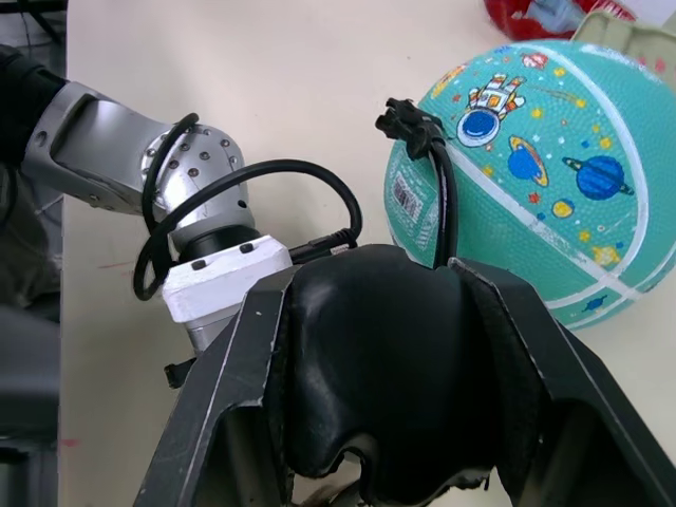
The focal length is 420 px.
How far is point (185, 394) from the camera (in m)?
0.060
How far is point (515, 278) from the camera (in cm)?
7.8
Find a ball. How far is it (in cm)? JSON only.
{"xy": [562, 143], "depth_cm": 18.4}
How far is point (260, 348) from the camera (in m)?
0.065
